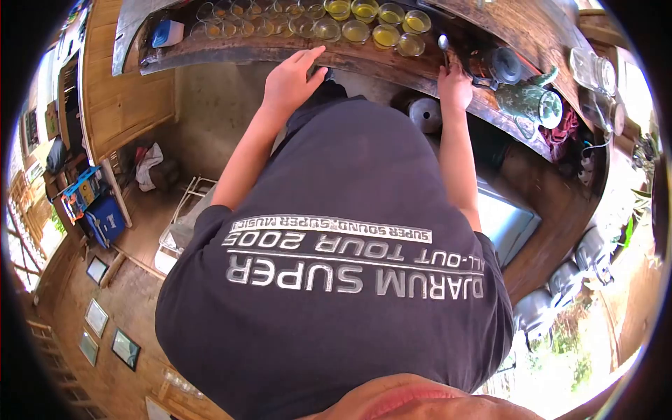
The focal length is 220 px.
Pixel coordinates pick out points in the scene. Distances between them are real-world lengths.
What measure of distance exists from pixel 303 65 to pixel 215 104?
1.51m

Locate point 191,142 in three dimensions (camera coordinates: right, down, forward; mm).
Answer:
(-1408, -624, 1638)

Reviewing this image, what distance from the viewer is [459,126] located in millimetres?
418

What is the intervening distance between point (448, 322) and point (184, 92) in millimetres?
2086

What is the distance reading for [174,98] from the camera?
1.27 m

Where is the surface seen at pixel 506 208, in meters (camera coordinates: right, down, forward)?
(0.717, 0.005, 0.729)

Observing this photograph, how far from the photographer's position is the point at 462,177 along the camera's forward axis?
15.91 inches

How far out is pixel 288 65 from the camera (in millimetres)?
332

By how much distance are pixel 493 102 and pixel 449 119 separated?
250mm

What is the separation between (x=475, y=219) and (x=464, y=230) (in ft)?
0.67

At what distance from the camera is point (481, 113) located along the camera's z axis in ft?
1.67

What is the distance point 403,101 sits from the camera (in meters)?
1.80

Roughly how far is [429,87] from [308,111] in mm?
335

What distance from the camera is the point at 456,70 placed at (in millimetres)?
387

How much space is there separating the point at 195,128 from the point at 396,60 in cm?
182.4

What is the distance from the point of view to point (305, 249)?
0.595 ft

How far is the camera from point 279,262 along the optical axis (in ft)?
0.57

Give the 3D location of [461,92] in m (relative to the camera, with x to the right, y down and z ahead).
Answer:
(0.289, -0.272, 0.401)
